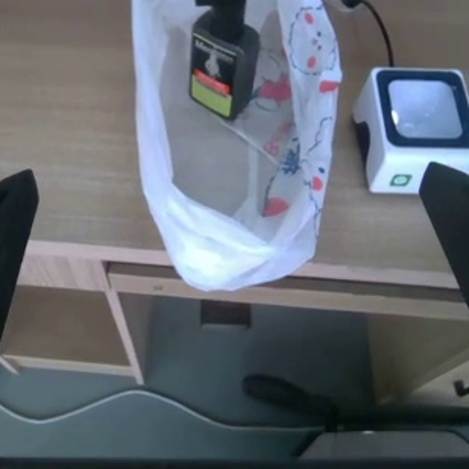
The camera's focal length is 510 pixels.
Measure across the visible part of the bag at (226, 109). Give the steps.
True size ≈ 17.3 cm
Opposite edges: (135, 113), (335, 105)
Apparent size = √((335 − 135)² + (113 − 105)²) = 200 px
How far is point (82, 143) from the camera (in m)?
0.504
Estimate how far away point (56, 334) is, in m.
0.958
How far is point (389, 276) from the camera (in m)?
0.445
